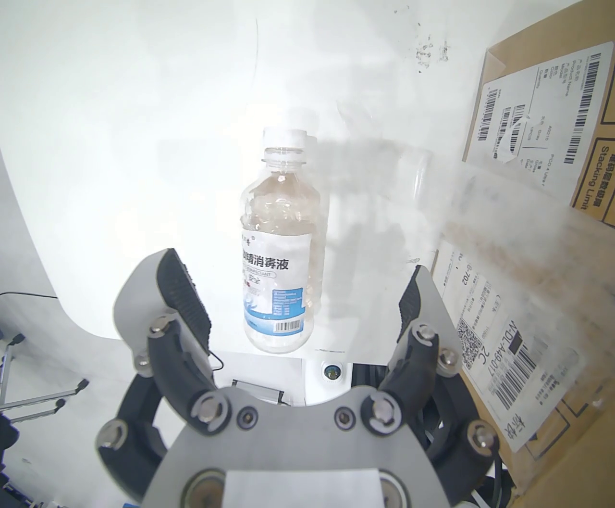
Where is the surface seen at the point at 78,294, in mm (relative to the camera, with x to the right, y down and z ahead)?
(-281, 48, 276)

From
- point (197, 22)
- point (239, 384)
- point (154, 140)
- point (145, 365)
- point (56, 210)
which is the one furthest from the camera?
point (239, 384)

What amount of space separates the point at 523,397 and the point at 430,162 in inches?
6.75

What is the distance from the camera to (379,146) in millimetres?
186

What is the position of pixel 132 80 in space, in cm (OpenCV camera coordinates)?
(-13.7, -14.4, 17.5)

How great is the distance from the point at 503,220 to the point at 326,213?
12.8cm

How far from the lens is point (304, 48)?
0.528 ft

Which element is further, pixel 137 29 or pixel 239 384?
pixel 239 384

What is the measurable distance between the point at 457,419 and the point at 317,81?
0.698ft

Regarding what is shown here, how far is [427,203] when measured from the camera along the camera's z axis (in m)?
0.202

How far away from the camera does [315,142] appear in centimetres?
18.8

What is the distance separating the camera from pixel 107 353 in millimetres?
1181

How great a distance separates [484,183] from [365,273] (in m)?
0.124

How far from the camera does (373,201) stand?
0.205 m

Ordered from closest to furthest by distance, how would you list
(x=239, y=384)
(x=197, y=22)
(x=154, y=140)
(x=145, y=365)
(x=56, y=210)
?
1. (x=145, y=365)
2. (x=197, y=22)
3. (x=154, y=140)
4. (x=56, y=210)
5. (x=239, y=384)

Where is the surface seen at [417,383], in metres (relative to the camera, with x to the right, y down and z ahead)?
(0.034, 0.037, 0.065)

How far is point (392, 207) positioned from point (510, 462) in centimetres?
18.7

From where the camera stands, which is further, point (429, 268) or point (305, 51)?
point (429, 268)

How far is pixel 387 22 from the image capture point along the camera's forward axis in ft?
0.493

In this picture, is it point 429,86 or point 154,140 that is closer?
point 429,86

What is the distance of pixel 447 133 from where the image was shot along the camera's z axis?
0.584 feet

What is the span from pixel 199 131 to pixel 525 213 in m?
0.236

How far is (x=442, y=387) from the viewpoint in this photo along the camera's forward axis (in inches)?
2.94
